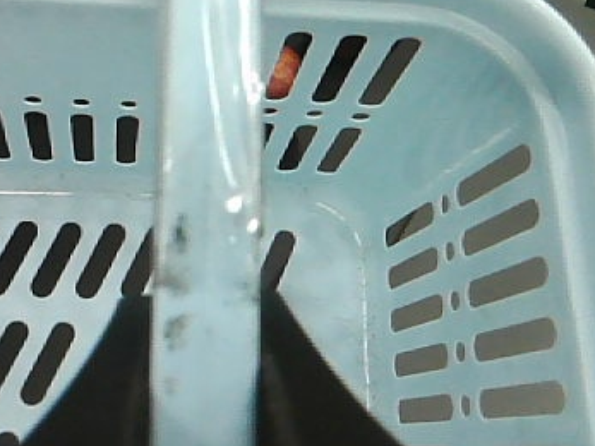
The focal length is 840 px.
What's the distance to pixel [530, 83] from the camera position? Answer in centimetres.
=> 24.4 centimetres
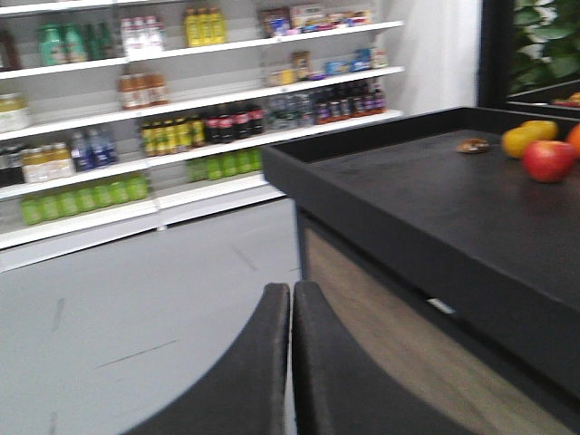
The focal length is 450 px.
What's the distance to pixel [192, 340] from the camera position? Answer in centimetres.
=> 167.1 centimetres
